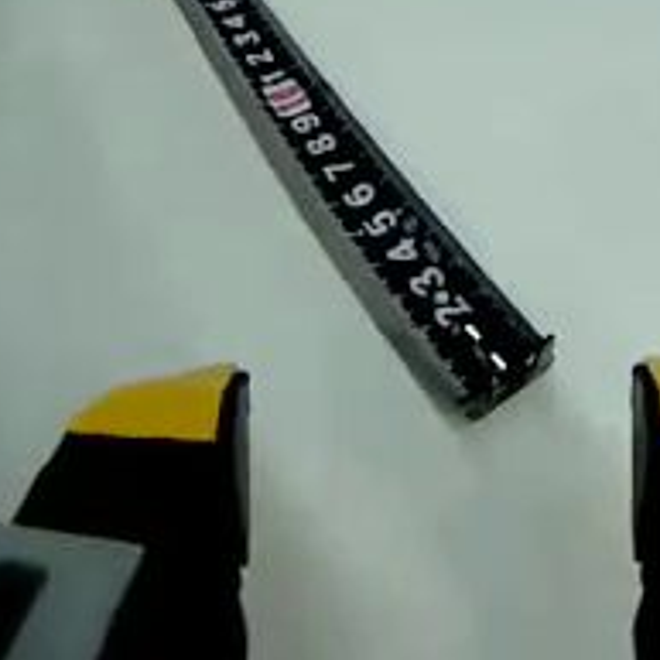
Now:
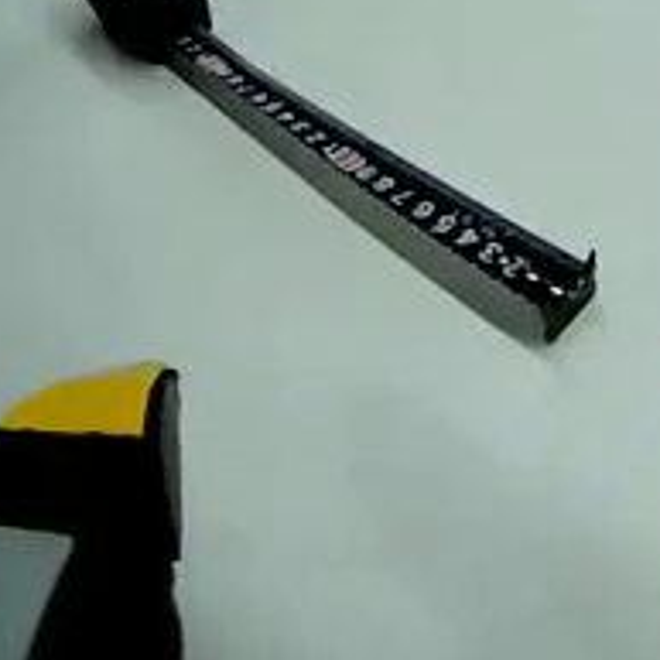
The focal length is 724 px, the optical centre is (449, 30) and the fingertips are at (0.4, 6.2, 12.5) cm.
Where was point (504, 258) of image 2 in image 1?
[442, 294]
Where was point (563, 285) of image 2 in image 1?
[509, 357]
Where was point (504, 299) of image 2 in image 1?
[427, 361]
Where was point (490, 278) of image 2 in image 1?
[415, 324]
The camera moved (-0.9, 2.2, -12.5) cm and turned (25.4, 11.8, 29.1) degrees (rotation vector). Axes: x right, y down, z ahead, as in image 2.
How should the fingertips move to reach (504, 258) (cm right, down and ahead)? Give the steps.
Same point in image 1: (442, 294)
Lens distortion: small
Corrected for the turn = (442, 294) rotated by (-25.4, -11.8, -29.1) degrees = (542, 749)
Shift in y = 749 − 258 = 491 px
Pixels from centre = 749 − 30 = 719 px
Depth = (focal length × move down − pixels from centre × move ahead) ÷ shift = (724 × 2.2 − 719 × (-12.5)) ÷ 491 = (1592.8 − (-8987.5)) ÷ 491 = 10580.3 ÷ 491 = 21.5 cm
Right of the camera ≈ 1.7 cm
Down from the camera ≈ 7.1 cm
Offset = (right, down, depth) − fingertips = (1.7, 7.1, 21.5) − (0.4, 6.2, 12.5) = (1.3, 0.9, 9.0) cm
Between the fingers? no
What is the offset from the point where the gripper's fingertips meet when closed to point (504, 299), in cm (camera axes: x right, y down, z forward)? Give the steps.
Same point in image 1: (427, 361)
Lens distortion: large, but it has little effect on this depth
Corrected for the turn = (427, 361) rotated by (-25.4, -11.8, -29.1) degrees = (577, 871)
Shift in y = 871 − 299 = 572 px
Pixels from centre = 871 − 30 = 841 px
Depth = (focal length × move down − pixels from centre × move ahead) ÷ shift = (724 × 2.2 − 841 × (-12.5)) ÷ 572 = (1592.8 − (-10512.5)) ÷ 572 = 12105.3 ÷ 572 = 21.2 cm
Right of the camera ≈ 1.7 cm
Down from the camera ≈ 8.3 cm
Offset = (right, down, depth) − fingertips = (1.7, 8.3, 21.2) − (0.4, 6.2, 12.5) = (1.3, 2.1, 8.7) cm
Between the fingers? no
